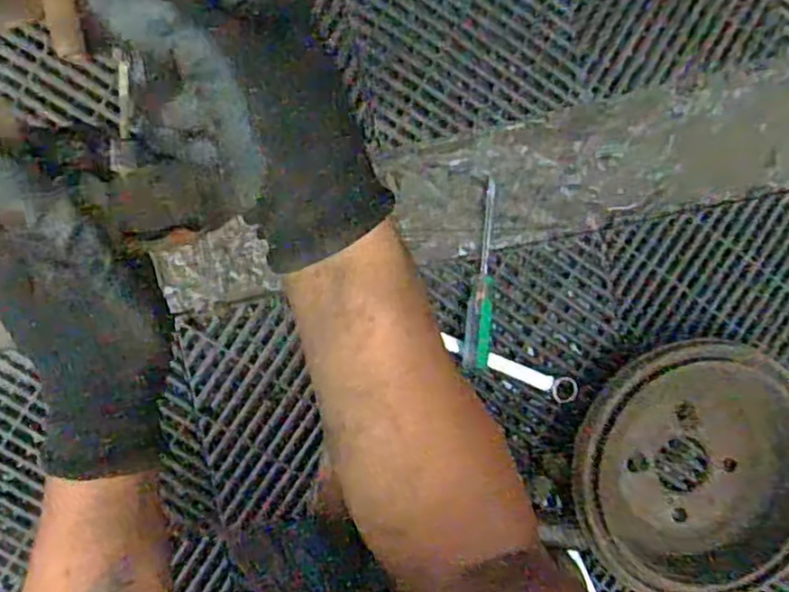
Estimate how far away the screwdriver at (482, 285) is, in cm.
66.1
